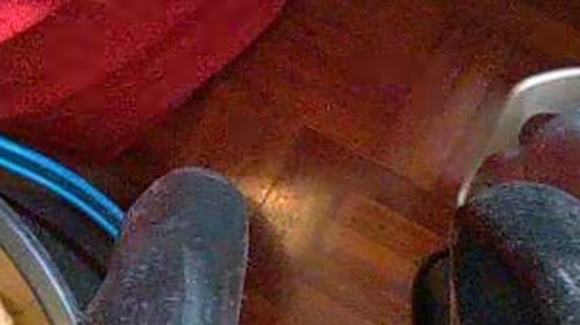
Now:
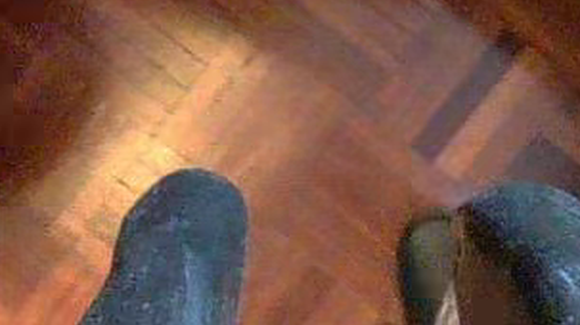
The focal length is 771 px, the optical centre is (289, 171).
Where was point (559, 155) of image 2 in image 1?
out of view
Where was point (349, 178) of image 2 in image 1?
out of view
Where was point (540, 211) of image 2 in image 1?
on the gripper
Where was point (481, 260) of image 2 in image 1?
on the gripper
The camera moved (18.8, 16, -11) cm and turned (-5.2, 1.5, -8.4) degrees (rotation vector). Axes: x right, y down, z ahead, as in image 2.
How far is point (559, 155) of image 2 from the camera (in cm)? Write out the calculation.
In image 1: out of view, so can't triangulate
Depth by eye ≈ 62.7 cm
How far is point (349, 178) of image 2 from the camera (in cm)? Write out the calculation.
In image 1: out of view, so can't triangulate
Depth by eye ≈ 63.9 cm
